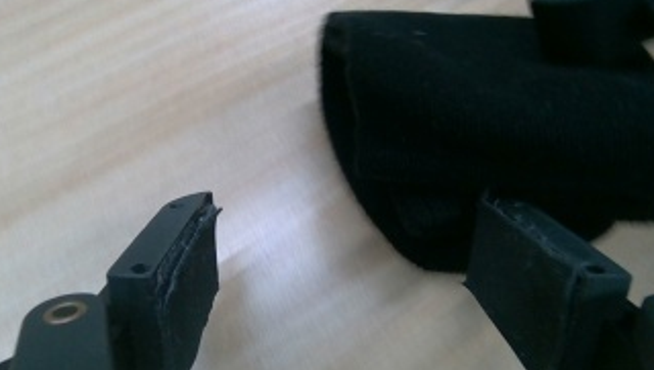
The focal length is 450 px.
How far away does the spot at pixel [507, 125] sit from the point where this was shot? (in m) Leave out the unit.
0.085

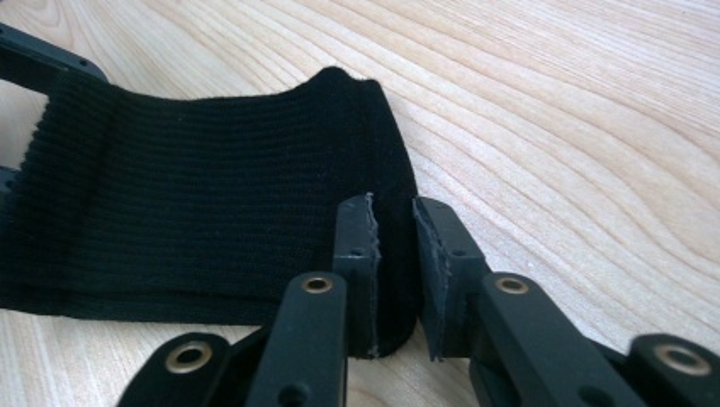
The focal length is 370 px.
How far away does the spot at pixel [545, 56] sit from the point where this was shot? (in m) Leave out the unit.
0.146

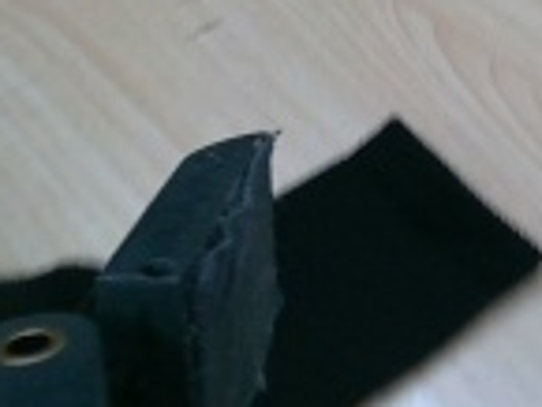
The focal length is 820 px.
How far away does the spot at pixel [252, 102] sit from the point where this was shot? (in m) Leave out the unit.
0.292

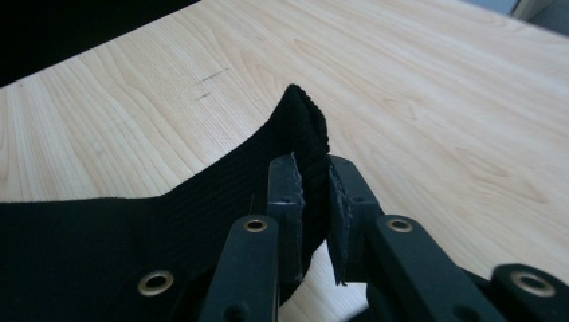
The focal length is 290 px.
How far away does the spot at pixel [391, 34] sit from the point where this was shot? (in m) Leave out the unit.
0.303

